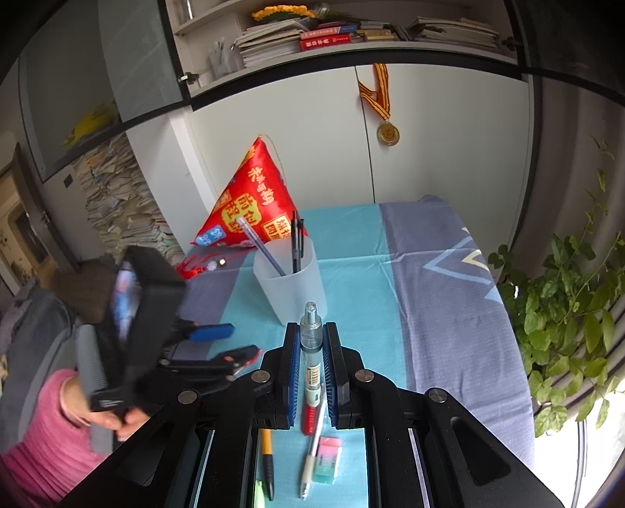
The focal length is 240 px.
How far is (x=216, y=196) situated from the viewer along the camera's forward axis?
0.786 meters

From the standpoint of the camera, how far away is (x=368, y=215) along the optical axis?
0.456 meters

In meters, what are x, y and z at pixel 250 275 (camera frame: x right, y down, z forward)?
(-0.101, 0.014, 0.396)

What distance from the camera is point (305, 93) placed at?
511 mm

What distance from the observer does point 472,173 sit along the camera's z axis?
0.555m

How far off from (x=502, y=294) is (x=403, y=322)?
0.406 metres

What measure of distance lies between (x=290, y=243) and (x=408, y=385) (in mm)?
209

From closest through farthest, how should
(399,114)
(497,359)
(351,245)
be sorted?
(497,359)
(351,245)
(399,114)

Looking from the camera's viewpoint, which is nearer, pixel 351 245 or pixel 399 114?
pixel 351 245

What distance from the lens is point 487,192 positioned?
578 mm

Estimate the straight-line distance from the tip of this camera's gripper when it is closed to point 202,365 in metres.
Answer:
0.113

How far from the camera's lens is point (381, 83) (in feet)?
1.470

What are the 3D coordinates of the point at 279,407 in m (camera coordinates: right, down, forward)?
(-0.010, 0.046, 0.070)

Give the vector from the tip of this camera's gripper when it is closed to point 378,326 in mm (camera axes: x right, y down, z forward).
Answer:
(81, 35, 148)

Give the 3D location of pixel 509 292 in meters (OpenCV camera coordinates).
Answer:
(0.493, 0.062, 0.445)

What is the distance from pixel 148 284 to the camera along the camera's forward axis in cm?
11.6

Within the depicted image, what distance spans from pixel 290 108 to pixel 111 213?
1.179 metres

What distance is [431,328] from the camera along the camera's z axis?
255mm

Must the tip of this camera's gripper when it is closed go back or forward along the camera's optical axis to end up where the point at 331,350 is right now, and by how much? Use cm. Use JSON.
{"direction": "back", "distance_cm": 3.5}

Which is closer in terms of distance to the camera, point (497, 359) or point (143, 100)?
point (497, 359)

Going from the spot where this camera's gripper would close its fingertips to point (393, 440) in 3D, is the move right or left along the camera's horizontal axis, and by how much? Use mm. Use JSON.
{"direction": "right", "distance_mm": 20}

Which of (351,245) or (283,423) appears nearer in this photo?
(283,423)

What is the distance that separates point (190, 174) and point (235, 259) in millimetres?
437

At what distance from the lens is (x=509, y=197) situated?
0.562 meters

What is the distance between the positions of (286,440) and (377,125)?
0.677 metres

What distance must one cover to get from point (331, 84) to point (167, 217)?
748 mm

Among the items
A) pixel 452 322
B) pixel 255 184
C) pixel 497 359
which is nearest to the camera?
pixel 497 359
